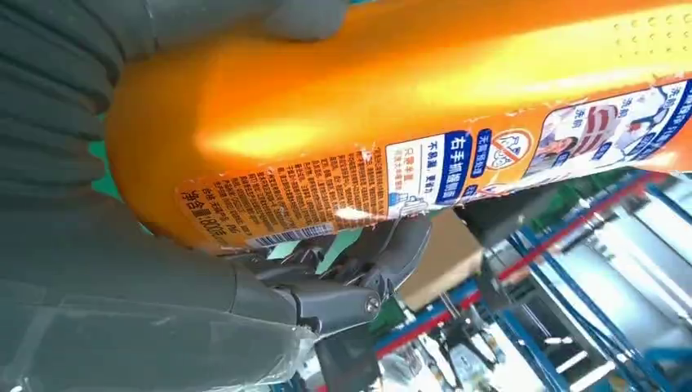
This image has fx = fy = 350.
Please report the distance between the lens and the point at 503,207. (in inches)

31.2 inches.

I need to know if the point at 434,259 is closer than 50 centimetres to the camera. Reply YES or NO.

NO.

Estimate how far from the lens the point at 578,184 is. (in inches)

102.6 inches.

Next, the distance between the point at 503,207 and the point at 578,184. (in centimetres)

227.7 centimetres.

